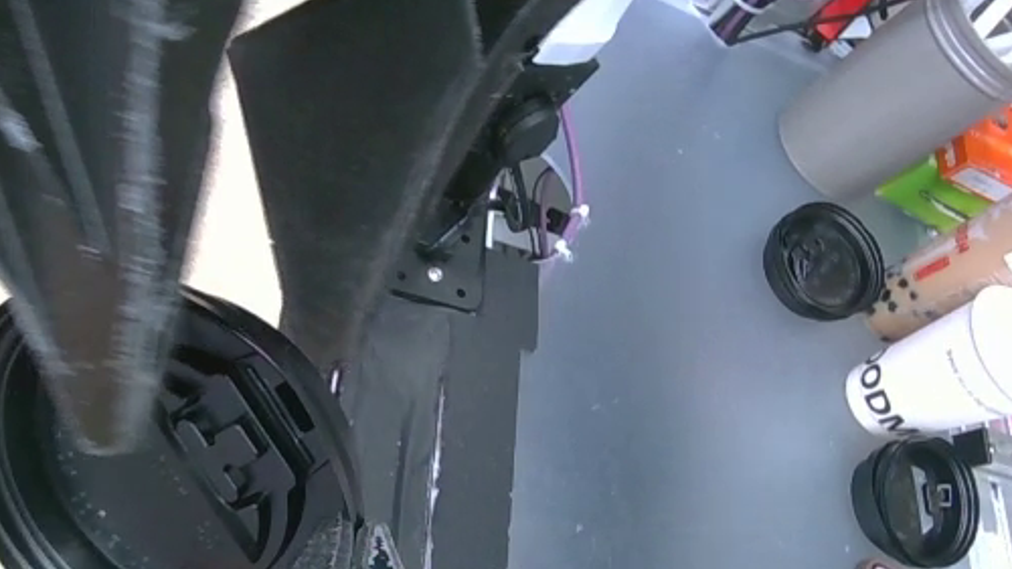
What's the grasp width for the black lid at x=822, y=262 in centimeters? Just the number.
9.5
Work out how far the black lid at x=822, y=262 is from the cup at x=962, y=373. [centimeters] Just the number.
13.5
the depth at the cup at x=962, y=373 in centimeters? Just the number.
51.7
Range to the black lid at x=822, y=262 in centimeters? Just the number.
60.8
